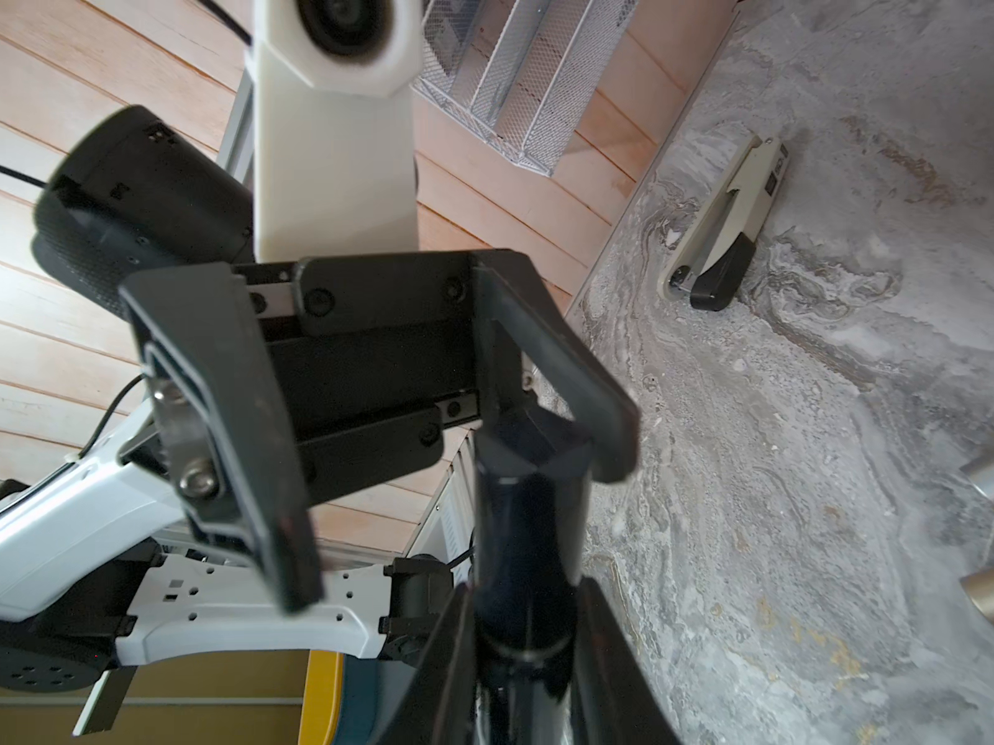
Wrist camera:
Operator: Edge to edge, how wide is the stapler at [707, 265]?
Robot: 5.6 cm.
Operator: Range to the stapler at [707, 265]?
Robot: 36.7 cm.
